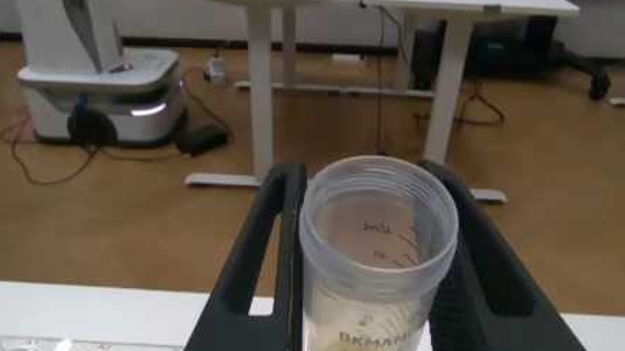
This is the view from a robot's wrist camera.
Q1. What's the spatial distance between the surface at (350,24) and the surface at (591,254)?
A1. About 218cm.

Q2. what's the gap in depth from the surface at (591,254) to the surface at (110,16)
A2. About 52cm.

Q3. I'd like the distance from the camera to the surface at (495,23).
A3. About 287cm.

